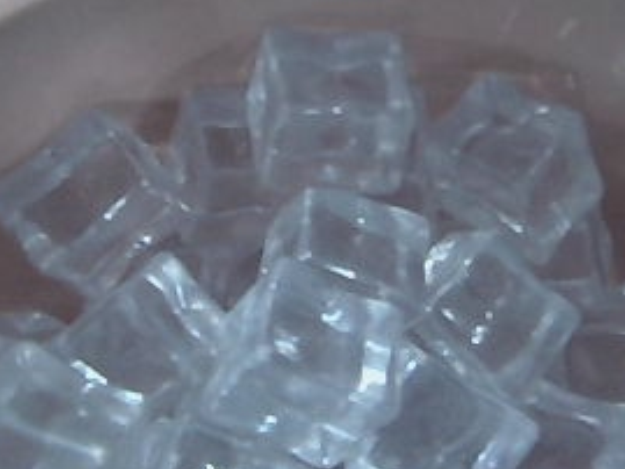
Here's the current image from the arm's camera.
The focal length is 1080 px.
(1) Range to point (147,351)?
Solution: 173 millimeters
(2) Depth reading at point (593,235)?
Solution: 192 millimeters
(3) Range to point (38,402)?
Solution: 163 millimeters
